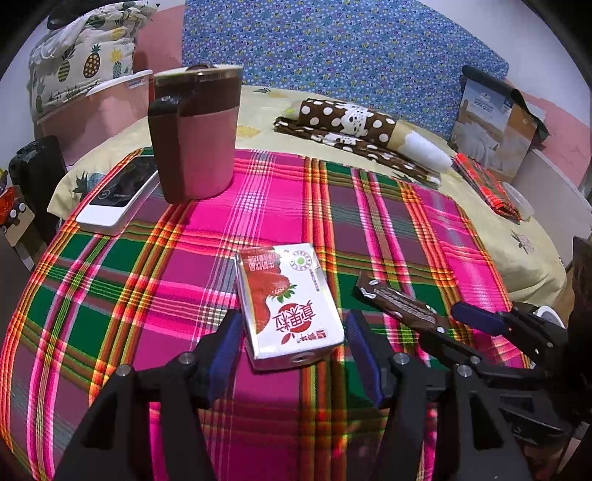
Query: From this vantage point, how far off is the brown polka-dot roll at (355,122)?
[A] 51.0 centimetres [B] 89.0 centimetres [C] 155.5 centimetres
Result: A
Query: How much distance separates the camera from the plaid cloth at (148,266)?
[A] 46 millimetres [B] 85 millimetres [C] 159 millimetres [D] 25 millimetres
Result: C
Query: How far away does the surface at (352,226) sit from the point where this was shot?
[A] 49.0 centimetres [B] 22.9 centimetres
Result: B
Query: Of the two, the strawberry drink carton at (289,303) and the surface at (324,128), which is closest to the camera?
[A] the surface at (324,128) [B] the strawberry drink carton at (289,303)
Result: B
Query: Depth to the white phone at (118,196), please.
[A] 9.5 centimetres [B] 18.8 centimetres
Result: B
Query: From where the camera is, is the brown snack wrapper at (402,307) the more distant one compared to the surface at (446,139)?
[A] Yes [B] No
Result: B
